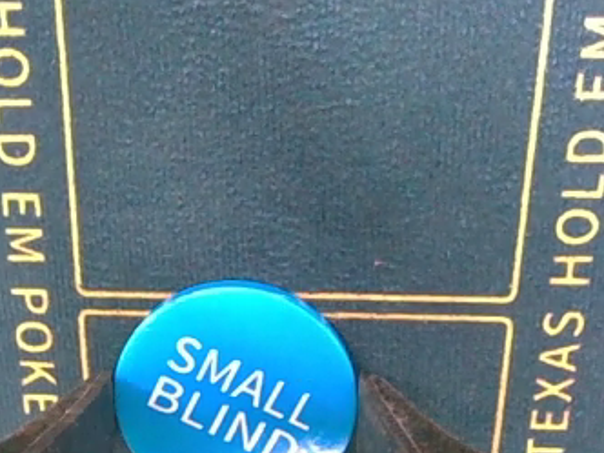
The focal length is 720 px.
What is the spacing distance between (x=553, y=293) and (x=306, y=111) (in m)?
0.061

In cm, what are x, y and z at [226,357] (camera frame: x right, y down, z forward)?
(-1.5, 2.6, 13.9)

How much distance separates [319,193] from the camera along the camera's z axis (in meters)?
0.140

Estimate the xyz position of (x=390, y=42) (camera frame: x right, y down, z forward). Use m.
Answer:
(0.016, -0.033, 0.134)

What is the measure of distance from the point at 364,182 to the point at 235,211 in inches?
1.01

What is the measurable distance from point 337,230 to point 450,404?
0.045 meters

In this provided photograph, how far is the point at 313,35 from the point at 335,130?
0.057 ft

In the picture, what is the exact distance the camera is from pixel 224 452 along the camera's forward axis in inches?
5.63

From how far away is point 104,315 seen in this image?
14.6 centimetres

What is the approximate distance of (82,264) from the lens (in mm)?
143

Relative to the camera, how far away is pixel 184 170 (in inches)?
5.48

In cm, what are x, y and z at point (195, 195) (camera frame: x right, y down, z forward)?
(-2.1, -0.6, 14.0)

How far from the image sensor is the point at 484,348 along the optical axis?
146 mm

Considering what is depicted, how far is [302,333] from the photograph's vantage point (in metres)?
0.140

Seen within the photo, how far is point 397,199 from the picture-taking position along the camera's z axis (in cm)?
14.0

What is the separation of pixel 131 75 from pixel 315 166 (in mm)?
39

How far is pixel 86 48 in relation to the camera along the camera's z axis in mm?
135

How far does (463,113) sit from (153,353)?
0.075 metres
